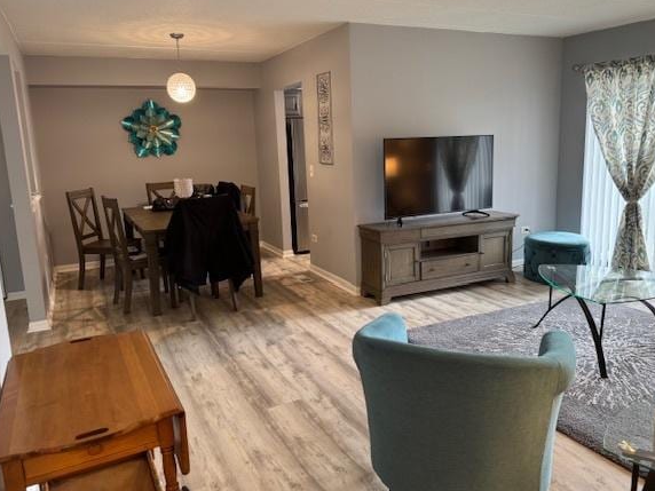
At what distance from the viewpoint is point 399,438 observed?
5.68 feet

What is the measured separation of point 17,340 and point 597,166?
18.0 ft

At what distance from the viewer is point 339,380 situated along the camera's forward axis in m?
3.18

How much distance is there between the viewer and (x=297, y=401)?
117 inches

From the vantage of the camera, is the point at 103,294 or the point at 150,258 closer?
the point at 150,258

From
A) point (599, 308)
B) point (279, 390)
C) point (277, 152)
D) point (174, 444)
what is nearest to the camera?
point (174, 444)

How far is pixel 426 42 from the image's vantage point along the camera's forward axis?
186 inches

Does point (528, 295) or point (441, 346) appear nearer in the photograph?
point (441, 346)

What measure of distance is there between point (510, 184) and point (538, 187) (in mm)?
413

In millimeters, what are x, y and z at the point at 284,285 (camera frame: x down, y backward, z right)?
(411, -5309, -440)

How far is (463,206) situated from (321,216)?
1460 mm

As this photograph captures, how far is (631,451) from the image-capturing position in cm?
155

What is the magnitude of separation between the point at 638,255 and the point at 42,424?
4.87 m

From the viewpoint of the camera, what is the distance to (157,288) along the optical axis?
4.48 m

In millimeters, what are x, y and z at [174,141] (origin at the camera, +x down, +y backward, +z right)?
(-1320, -6514, -1931)

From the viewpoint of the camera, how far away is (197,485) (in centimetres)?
227

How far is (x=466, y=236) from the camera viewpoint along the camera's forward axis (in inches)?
191

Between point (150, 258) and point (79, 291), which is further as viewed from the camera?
point (79, 291)

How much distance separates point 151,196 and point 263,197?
4.81 ft

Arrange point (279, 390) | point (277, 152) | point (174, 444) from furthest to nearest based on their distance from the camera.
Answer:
point (277, 152)
point (279, 390)
point (174, 444)

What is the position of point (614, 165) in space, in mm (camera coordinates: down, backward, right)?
(-765, -4832, 2737)

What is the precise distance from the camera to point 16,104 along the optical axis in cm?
388

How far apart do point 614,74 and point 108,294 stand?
5325 mm
